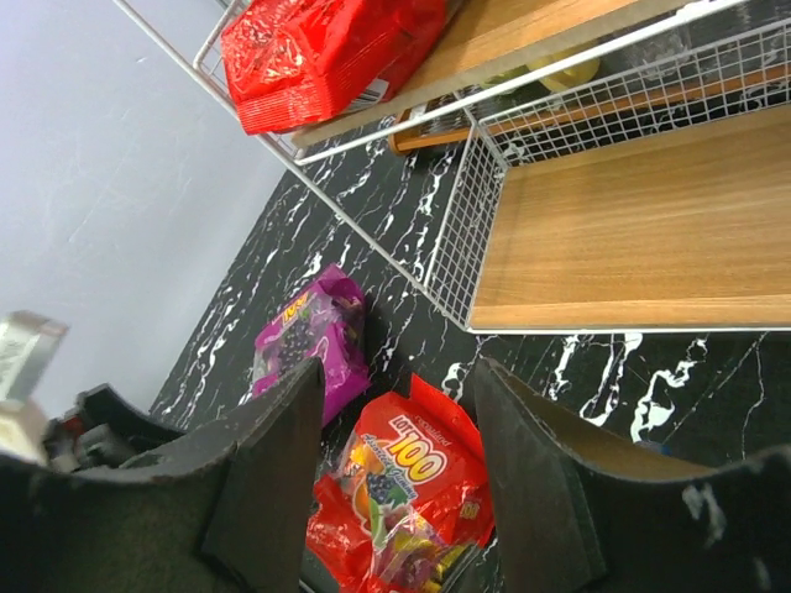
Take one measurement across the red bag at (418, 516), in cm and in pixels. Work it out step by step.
True size ≈ 12.0 cm
Edge pixels: (347, 445), (458, 555)
Size in the image = √((458 - 347)² + (555 - 445)²) = 156 px
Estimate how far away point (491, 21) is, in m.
0.220
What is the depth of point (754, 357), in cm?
31.4
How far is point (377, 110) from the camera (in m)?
0.250
